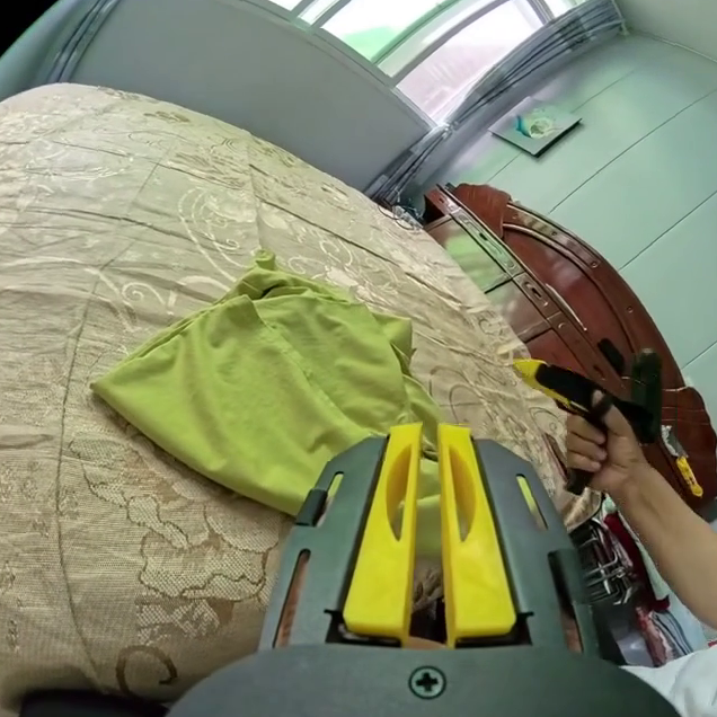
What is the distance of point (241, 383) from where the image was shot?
44.5 centimetres

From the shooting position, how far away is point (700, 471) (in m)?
0.864

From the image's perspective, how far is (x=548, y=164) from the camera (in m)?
2.128

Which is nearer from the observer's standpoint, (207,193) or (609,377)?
(207,193)

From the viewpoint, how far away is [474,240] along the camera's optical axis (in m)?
2.192

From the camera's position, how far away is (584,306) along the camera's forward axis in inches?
63.81

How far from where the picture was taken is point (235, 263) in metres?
0.662

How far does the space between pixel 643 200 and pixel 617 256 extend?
0.517 metres

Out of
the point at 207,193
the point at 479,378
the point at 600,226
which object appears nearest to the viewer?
the point at 207,193

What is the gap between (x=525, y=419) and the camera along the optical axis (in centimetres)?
111.8

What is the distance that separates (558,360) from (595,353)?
213 mm

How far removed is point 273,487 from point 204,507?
0.271ft

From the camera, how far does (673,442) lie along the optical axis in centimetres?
99.8

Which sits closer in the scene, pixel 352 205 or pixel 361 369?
pixel 361 369

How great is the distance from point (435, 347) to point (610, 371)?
105.1 cm

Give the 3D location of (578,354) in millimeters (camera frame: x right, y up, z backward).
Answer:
(1151, 74, -1419)

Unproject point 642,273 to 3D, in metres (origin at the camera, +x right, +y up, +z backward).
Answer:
(1.693, 0.657, -1.446)

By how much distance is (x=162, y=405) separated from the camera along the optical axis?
348mm

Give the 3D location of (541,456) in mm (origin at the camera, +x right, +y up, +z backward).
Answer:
(643, -326, -947)

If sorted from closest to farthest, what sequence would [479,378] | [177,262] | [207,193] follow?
[177,262]
[207,193]
[479,378]

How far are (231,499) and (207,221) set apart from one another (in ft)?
2.191

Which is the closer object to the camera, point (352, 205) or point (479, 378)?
point (479, 378)

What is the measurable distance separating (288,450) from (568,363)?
1.574m
